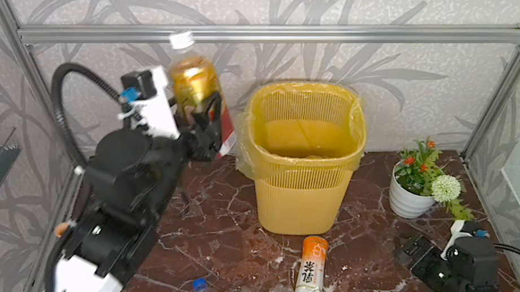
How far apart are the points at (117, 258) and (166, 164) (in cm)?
13.6
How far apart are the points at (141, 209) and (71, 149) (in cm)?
11.1
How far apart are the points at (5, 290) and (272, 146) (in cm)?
71.8
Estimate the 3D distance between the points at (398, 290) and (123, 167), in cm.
74.4
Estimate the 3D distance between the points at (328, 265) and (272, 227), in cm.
16.6
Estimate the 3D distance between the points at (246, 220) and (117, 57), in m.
0.522
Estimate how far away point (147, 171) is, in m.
0.449
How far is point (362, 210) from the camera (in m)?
1.106
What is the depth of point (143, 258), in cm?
49.3
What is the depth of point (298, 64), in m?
1.050
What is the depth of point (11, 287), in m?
0.968
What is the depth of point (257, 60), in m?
1.039
